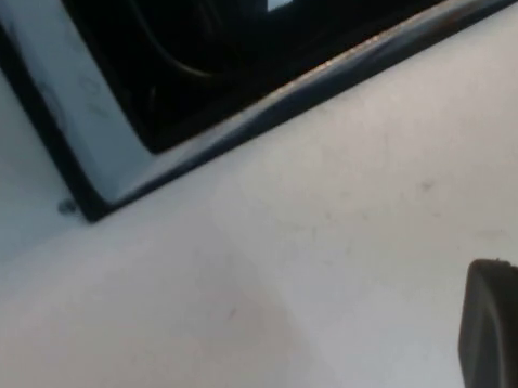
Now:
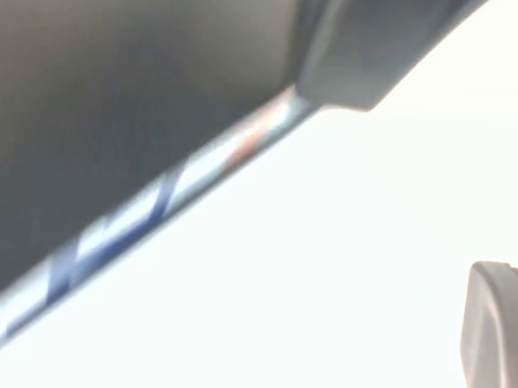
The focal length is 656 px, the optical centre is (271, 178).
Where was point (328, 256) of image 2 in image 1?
[477, 204]
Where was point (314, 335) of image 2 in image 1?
[447, 282]
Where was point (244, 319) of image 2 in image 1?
[382, 242]
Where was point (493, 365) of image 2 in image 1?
on the gripper
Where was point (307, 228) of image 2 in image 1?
[462, 168]
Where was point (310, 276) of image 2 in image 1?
[455, 220]
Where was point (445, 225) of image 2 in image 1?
out of view
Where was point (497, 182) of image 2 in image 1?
out of view
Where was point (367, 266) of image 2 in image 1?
[513, 227]
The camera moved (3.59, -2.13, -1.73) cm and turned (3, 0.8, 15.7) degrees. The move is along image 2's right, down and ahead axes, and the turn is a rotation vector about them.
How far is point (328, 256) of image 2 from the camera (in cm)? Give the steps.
In image 1: (477, 204)
Lens distortion: small
With the camera's turn undone = (477, 204) rotated by (-3, -0.8, -15.7) degrees = (471, 182)
Shift in x = 471 - 328 = 143 px
Pixels from centre = 471 - 271 = 200 px
Depth = (focal length * move right - pixels from centre * move ahead) / shift = (656 * 3.59 - 200 * (-1.73)) / 143 = (2355.04 - (-346)) / 143 = 2701.04 / 143 = 18.9 cm
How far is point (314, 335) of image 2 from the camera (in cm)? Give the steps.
In image 1: (447, 282)
Lens distortion: small
With the camera's turn undone = (447, 282) rotated by (-3, -0.8, -15.7) degrees = (465, 266)
Shift in x = 465 - 314 = 151 px
Pixels from centre = 465 - 271 = 194 px
Depth = (focal length * move right - pixels from centre * move ahead) / shift = (656 * 3.59 - 194 * (-1.73)) / 151 = (2355.04 - (-335.62)) / 151 = 2690.66 / 151 = 17.8 cm
